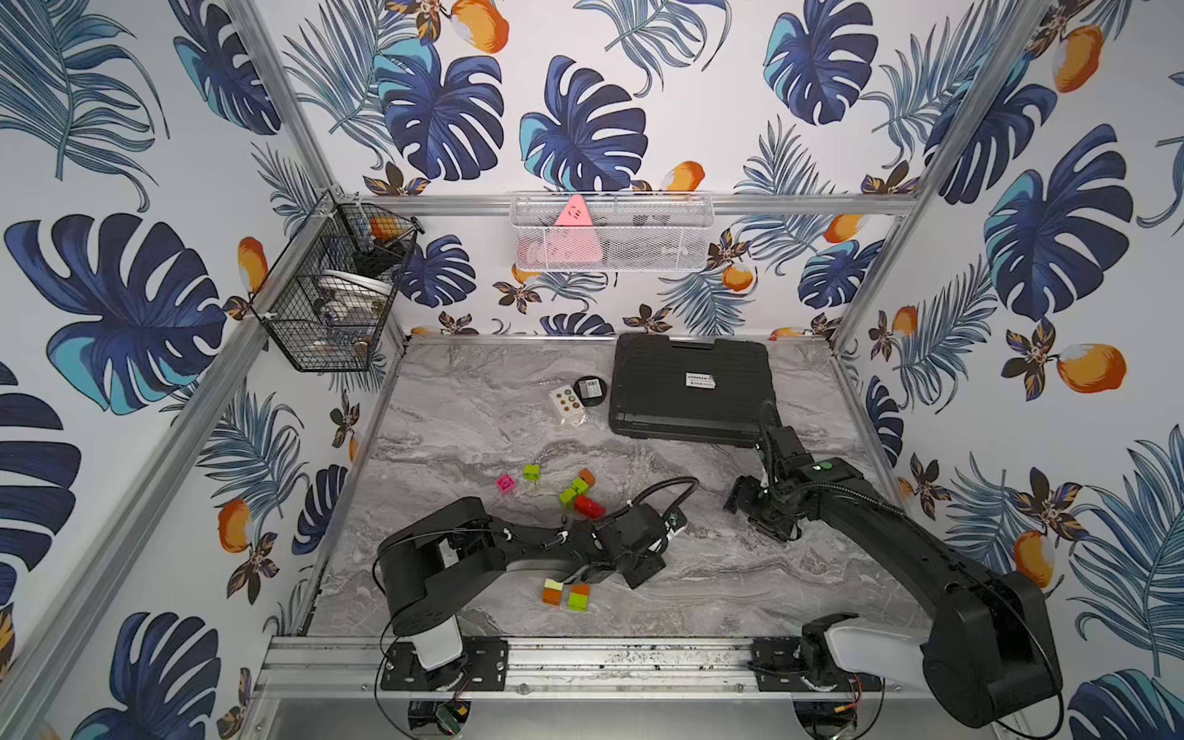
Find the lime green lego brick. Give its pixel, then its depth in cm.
(578, 603), 80.8 cm
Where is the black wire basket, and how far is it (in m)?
(324, 304), 0.857 m
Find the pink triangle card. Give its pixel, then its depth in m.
(571, 240), 0.925 m
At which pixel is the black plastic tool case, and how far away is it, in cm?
(657, 387), 105.2 cm
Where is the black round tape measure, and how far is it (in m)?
(591, 390), 1.113 m
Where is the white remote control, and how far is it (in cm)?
(567, 406), 105.8 cm
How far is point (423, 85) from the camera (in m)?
0.796
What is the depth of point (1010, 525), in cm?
74.4
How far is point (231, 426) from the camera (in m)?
0.702
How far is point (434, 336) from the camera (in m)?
1.283
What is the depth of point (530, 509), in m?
0.946
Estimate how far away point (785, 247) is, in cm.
105.4
